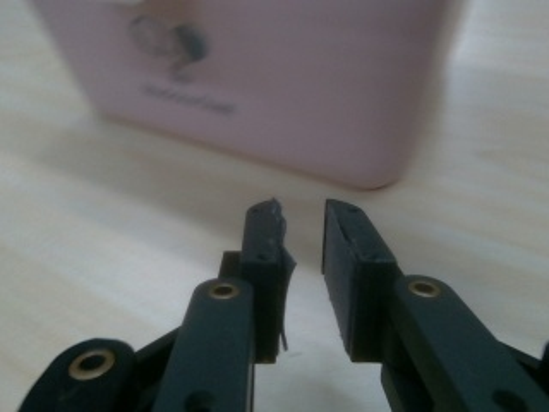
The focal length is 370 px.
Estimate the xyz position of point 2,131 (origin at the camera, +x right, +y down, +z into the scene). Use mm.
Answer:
(-188, -52, 252)

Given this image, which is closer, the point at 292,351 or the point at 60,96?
the point at 292,351

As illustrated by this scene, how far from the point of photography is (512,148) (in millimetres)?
187

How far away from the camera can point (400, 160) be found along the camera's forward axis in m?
0.172

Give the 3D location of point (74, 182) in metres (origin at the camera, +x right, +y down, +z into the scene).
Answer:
(-0.114, -0.013, 0.211)

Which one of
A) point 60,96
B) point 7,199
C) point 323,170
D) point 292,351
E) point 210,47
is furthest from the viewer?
point 60,96

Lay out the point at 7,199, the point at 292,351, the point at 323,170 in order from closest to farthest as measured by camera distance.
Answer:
1. the point at 292,351
2. the point at 323,170
3. the point at 7,199

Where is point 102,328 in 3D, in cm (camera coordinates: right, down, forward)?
(-7.2, 5.1, 15.3)

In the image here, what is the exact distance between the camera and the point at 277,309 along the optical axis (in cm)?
7.6

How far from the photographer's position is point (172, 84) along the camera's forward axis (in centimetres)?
19.1

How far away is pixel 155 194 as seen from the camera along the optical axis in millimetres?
197

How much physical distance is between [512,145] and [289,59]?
0.124 m

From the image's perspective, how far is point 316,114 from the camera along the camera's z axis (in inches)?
6.45

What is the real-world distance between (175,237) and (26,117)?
0.169m

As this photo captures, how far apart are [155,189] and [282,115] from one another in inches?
3.13

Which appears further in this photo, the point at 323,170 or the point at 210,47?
the point at 323,170

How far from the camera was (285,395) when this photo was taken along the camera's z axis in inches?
5.12

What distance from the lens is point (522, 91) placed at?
213mm

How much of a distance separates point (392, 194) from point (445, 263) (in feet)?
0.134

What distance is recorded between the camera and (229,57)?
160 mm

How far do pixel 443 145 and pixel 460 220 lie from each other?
4.9 centimetres

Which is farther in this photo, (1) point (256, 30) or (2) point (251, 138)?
(2) point (251, 138)

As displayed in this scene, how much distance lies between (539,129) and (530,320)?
0.108m
